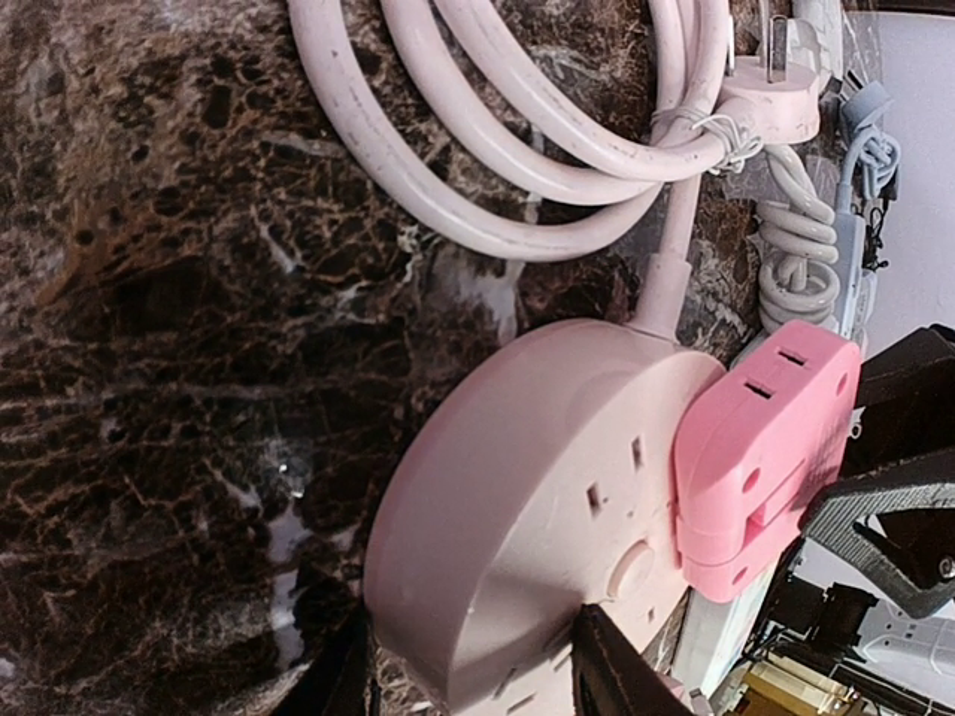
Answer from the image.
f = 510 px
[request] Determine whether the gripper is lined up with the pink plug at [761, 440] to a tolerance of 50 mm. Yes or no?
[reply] No.
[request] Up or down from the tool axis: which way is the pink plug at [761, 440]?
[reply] Up.
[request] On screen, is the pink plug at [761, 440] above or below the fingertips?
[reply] Above.
